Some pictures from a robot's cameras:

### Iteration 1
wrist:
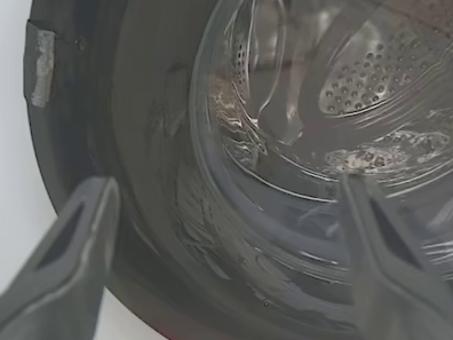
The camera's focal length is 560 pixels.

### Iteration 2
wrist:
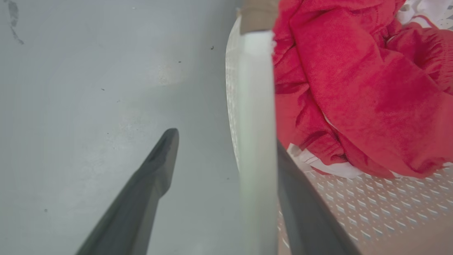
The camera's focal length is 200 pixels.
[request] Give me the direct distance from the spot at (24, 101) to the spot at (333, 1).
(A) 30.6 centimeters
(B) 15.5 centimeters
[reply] A
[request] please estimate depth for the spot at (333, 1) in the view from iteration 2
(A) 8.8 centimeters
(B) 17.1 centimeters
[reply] B
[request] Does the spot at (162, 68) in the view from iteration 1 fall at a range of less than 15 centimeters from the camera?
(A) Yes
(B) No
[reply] B
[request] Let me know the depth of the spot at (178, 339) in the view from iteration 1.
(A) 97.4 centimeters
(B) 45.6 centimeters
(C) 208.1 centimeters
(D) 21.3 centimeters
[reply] B
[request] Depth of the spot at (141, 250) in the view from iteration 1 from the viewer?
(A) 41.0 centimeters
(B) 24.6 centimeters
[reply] A
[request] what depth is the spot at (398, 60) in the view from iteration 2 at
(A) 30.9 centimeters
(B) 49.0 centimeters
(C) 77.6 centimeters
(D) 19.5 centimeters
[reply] D
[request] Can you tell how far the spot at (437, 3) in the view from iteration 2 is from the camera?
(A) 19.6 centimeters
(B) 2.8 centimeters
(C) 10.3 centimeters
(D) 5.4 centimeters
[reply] A
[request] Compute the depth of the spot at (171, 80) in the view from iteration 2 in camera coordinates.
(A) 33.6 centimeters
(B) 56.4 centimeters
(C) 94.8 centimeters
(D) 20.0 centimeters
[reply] D
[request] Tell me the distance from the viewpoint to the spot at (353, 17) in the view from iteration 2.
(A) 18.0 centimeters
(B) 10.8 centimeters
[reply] A
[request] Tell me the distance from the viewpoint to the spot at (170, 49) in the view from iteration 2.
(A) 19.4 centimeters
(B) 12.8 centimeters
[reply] A
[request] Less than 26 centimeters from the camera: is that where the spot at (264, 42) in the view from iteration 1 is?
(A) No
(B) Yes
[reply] A
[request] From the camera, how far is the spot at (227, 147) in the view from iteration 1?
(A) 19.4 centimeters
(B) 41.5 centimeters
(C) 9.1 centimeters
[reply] B
